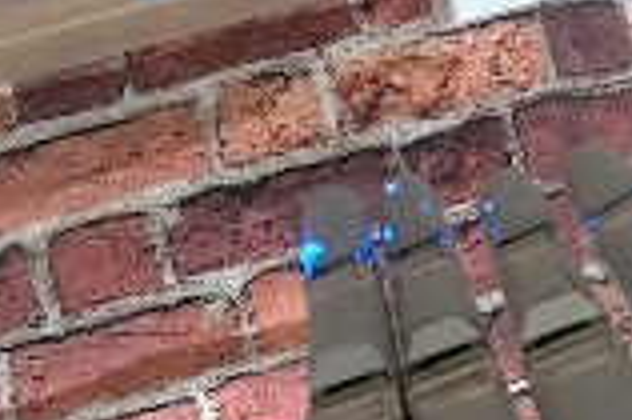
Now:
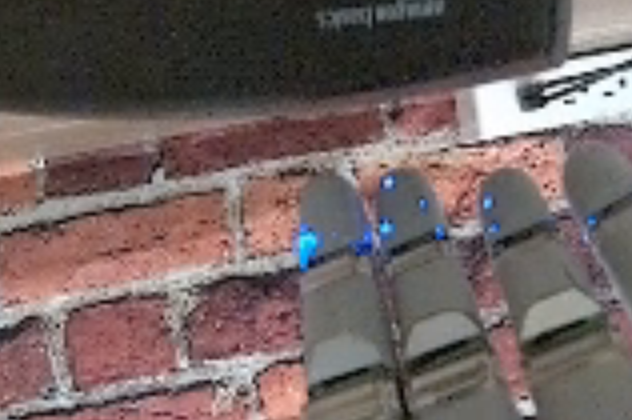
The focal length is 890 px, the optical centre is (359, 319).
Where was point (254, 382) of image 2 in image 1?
[242, 292]
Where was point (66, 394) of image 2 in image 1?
[54, 320]
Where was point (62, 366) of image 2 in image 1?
[48, 293]
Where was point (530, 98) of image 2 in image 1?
out of view
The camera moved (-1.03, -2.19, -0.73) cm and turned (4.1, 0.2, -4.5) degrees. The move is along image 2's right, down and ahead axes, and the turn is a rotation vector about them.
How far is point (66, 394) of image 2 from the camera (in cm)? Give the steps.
In image 1: (54, 320)
Lens distortion: small, but non-square pixels can throw off triangulation
Depth by eye ≈ 69.2 cm
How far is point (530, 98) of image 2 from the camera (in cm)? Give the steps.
In image 1: out of view, so can't triangulate
Depth by eye ≈ 65.4 cm
